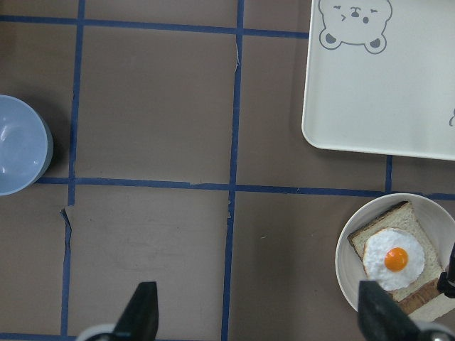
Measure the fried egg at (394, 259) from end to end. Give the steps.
Real size ≈ 9.2 cm
Edges: (362, 259), (424, 259)
Size in the image = 424 - 362 = 62 px
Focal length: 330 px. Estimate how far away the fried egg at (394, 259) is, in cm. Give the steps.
Depth = focal length × real size / size in the image = 330 × 9.2 / 62 = 49.0 cm
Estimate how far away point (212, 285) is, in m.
0.497
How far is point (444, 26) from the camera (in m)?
0.509
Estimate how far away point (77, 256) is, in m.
0.490
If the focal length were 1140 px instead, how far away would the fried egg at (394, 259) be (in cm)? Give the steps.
Depth = focal length × real size / size in the image = 1140 × 9.2 / 62 = 169.2 cm
